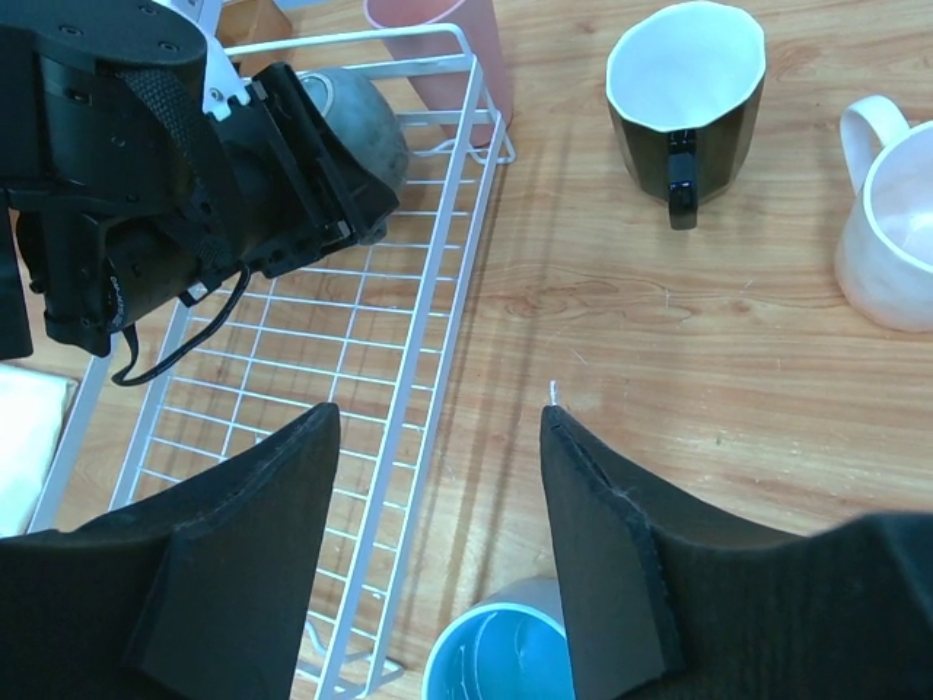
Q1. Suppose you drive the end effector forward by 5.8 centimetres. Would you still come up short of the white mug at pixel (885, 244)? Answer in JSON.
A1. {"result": true}

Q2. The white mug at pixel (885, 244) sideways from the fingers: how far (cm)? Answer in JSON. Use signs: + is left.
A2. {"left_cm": -20.8}

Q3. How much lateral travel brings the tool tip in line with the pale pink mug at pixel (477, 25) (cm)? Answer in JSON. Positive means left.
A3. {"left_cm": -1.7}

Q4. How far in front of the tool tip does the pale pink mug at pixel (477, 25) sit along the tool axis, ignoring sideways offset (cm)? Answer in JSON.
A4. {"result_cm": 32.9}

